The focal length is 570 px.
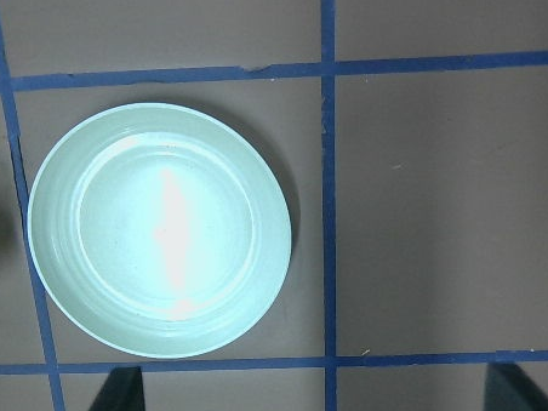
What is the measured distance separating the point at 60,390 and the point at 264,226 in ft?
0.781

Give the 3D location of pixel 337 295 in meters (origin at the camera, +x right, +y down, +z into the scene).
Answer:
(0.052, 0.073, 0.458)

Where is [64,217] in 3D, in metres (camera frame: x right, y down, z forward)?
(-0.161, 0.009, 0.437)

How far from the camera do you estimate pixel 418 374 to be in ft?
1.551

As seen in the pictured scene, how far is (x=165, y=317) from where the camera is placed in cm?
45.6

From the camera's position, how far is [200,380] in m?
0.480

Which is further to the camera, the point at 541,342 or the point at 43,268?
the point at 541,342

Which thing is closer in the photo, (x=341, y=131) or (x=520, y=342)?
(x=341, y=131)

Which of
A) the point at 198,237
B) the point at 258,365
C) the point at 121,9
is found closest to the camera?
the point at 121,9

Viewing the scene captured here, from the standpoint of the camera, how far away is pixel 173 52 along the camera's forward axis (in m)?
0.417

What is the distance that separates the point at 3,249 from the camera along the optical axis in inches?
17.96

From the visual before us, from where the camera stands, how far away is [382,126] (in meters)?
0.425

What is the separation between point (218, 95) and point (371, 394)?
27.9 cm

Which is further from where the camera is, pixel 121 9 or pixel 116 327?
pixel 116 327

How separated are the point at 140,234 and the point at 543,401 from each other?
1.192ft

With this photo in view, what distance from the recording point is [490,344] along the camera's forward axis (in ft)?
1.525

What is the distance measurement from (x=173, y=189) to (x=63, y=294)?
0.394ft

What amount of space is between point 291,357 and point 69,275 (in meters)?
0.192

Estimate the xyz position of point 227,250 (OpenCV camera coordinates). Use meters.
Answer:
(-0.037, 0.035, 0.444)

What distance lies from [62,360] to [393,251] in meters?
0.294

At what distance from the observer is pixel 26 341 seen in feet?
1.561

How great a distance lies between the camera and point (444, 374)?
0.473 metres

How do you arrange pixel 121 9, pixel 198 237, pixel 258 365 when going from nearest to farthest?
pixel 121 9, pixel 198 237, pixel 258 365
